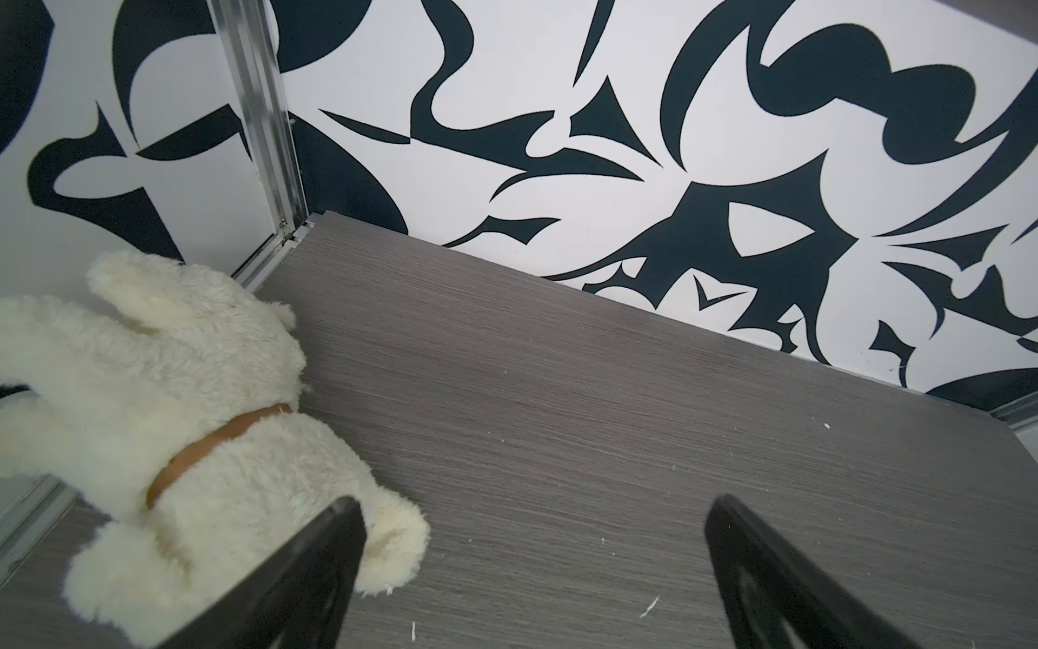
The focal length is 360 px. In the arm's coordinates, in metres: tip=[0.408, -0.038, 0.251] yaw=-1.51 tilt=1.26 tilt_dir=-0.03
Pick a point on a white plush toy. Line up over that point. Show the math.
White plush toy: at (138, 384)
Going straight down, the gripper lands at: (439, 630)
Offset right in the image ≈ -0.191 m
Offset up in the image ≈ 0.084 m
Image right, in the arm's axes = (cos(yaw), sin(yaw)) = (cos(-1.51), sin(-1.51)) = (0.061, -0.998)
Image up, in the arm's axes = (-sin(yaw), cos(yaw)) = (0.998, 0.061)
Move = offset right · image right + offset up · image up = -0.191 · (0.061, -0.998) + 0.084 · (0.998, 0.061) = (0.072, 0.196) m
Goal = tip + move = (0.408, -0.038) + (0.072, 0.196) = (0.480, 0.158) m
Distance to move = √(0.072² + 0.196²) = 0.209 m
Lined up before moving (within 0.02 m)? 0.209 ≥ 0.02, so no
